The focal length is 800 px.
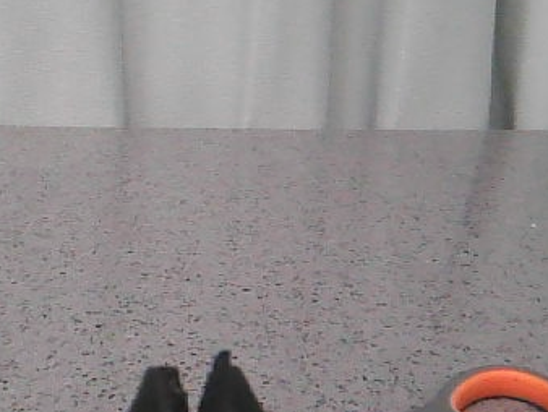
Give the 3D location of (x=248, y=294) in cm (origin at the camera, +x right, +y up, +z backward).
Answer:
(-1.1, -4.0, -36.2)

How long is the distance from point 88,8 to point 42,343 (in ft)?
1.05

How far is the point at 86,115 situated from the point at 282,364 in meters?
0.34

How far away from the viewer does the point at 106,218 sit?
0.43 meters

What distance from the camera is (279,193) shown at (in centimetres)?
48.8

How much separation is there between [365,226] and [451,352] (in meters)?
0.13

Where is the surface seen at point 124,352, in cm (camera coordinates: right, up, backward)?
(-5.8, -5.7, -30.8)

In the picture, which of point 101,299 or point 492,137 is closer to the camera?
point 101,299

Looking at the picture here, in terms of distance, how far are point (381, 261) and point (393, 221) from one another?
0.06m

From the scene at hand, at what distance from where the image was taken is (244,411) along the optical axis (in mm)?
98

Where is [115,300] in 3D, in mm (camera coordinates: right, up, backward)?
(-69, -42, -345)

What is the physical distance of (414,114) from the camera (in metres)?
0.64

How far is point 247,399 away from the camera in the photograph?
101 mm

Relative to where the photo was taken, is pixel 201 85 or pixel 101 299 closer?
pixel 101 299

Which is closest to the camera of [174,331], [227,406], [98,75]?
[227,406]

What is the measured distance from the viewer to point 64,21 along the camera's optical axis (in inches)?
22.05

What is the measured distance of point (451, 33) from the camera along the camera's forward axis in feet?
2.04

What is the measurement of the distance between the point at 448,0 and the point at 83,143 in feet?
0.95

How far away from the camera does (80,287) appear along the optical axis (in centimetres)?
35.5

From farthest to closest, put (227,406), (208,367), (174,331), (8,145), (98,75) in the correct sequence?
1. (98,75)
2. (8,145)
3. (174,331)
4. (208,367)
5. (227,406)

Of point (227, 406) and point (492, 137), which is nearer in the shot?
point (227, 406)

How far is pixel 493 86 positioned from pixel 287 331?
1.323 feet

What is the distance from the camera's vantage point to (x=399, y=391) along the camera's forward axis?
0.30 metres
